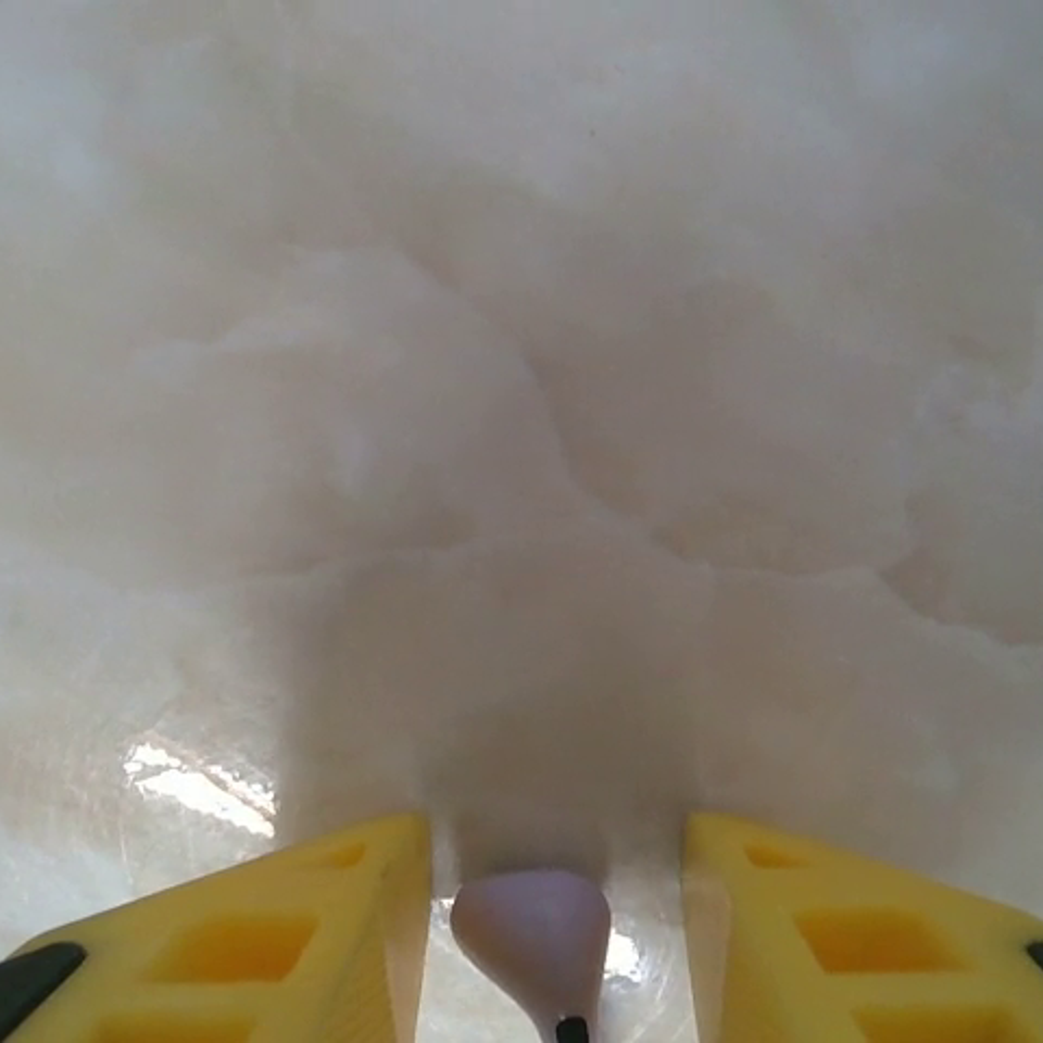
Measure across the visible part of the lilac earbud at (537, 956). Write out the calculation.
Physical size: about 1.4 cm
Endpoints: (468, 956), (605, 956)
Apparent size = 605 - 468 = 137 px
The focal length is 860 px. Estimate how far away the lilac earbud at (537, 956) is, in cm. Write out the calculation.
Depth = focal length * physical size / apparent size = 860 * 1.4 / 137 = 8.8 cm
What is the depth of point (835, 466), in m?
0.08
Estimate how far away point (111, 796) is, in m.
0.09
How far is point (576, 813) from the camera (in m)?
0.09
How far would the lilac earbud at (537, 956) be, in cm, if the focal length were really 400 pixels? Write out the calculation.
Depth = focal length * physical size / apparent size = 400 * 1.4 / 137 = 4.1 cm
